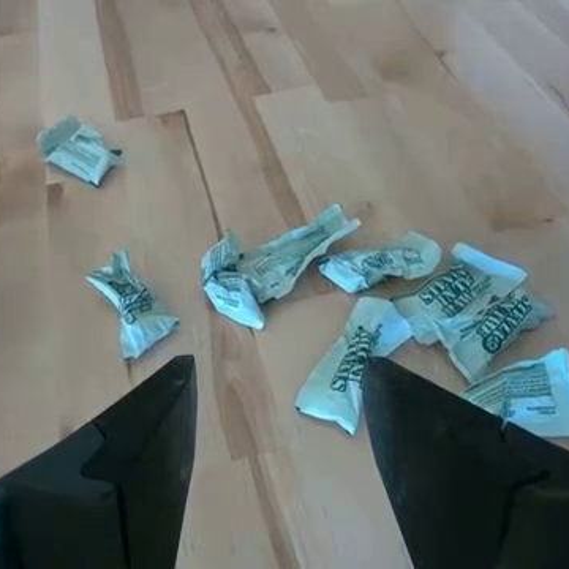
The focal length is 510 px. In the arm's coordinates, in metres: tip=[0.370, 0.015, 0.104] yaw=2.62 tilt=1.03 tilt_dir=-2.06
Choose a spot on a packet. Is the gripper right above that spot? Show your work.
Packet: pixel (376, 332)
Spot straight below the gripper: (283, 511)
Offset right in the image ≈ 0.043 m
Offset up in the image ≈ 0.067 m
Image right, in the arm's axes = (cos(yaw), sin(yaw)) = (cos(2.62), sin(2.62)) = (-0.867, 0.498)
Image up, in the arm's axes = (-sin(yaw), cos(yaw)) = (-0.498, -0.867)
Move = offset right * image right + offset up * image up = 0.043 * (-0.867, 0.498) + 0.067 * (-0.498, -0.867) = (-0.071, -0.037) m
Target = tip + move = (0.370, 0.015) + (-0.071, -0.037) = (0.299, -0.022) m
Distance to move = sqrt((-0.071)^2 + (-0.037)^2) = 0.080 m
Lined up (within 0.02 m)? 0.080 >= 0.02, so no
